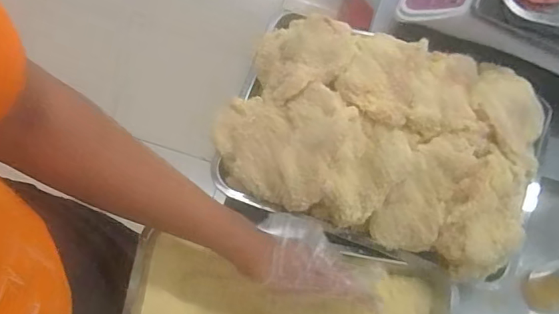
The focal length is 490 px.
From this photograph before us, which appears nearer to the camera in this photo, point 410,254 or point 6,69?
point 6,69

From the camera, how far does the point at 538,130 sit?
2.062 ft

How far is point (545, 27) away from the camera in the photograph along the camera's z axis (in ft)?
2.137

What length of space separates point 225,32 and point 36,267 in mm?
2196

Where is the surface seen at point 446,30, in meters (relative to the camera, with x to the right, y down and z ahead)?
(0.219, -0.165, 0.707)

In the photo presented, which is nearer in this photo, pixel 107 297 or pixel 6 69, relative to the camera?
pixel 6 69

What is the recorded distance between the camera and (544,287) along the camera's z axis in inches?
26.07

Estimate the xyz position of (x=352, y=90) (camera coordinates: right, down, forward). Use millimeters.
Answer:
(80, -74, 582)

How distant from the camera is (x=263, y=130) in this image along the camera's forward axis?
602mm

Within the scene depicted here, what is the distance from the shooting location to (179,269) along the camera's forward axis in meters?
0.594

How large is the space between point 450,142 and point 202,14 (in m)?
2.074

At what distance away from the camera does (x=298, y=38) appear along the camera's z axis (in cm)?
64.4

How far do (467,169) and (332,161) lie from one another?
0.486ft

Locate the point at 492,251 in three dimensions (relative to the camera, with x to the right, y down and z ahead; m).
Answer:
(0.222, 0.102, 0.544)

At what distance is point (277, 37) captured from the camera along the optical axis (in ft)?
2.205

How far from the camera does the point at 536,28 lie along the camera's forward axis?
657 millimetres

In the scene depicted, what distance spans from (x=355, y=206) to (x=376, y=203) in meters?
0.023

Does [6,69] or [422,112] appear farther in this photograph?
[422,112]

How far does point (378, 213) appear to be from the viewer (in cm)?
58.0

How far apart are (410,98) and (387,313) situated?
0.260m

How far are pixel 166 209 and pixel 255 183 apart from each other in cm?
15.0
